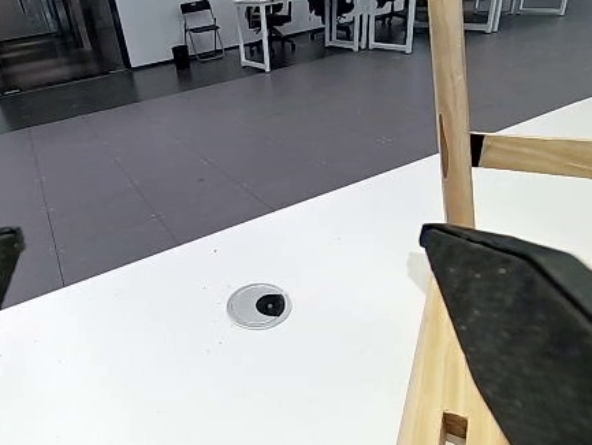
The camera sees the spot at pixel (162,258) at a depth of 48.8 centimeters.
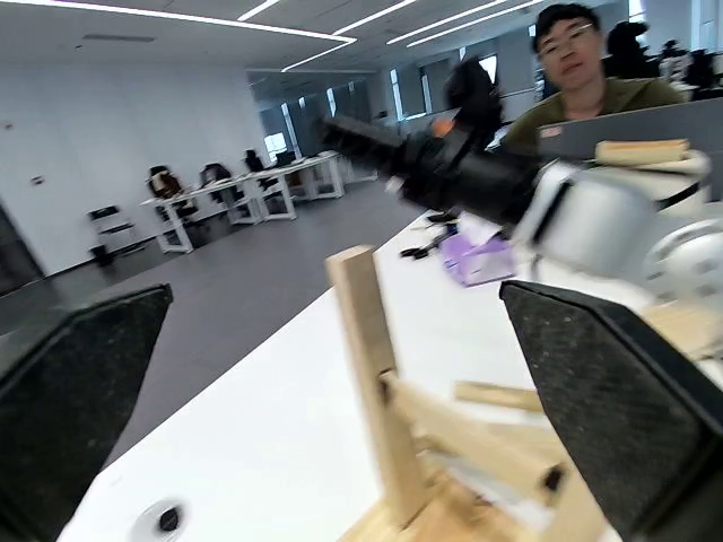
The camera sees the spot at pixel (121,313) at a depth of 7.4 centimeters.
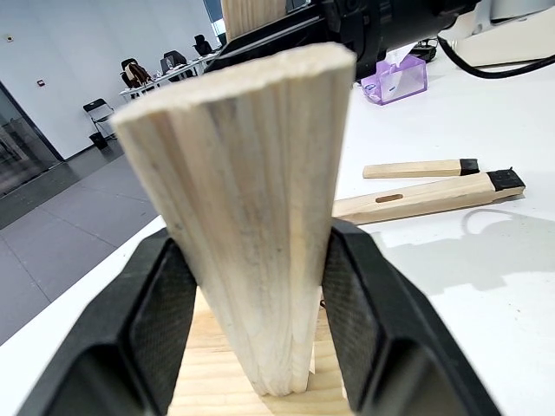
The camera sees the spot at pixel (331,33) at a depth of 13.5 centimeters.
